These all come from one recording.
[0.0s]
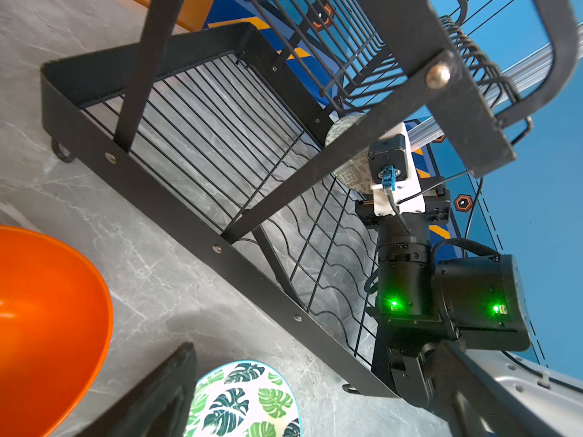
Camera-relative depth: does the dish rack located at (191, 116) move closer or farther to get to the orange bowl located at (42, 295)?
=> Closer.
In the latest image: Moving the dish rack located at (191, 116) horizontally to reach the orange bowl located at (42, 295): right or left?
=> Left.
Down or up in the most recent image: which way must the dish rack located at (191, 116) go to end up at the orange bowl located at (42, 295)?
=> Down.
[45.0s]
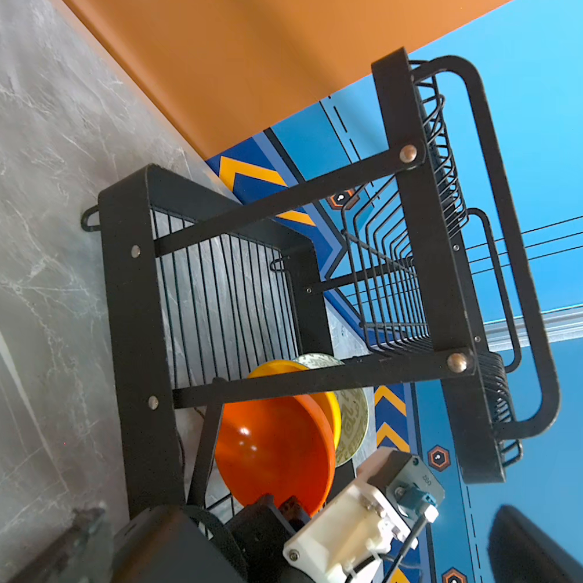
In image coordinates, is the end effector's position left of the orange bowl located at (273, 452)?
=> No.
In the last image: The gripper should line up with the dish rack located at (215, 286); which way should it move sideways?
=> Left.
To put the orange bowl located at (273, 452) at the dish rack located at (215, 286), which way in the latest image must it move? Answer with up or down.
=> Up.
